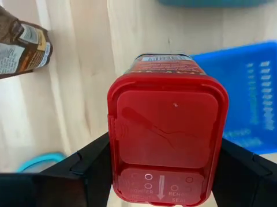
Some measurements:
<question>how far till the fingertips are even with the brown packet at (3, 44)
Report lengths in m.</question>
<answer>0.092</answer>
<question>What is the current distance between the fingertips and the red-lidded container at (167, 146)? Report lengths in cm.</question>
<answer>3.3</answer>
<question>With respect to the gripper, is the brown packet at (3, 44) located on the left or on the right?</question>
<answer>left</answer>
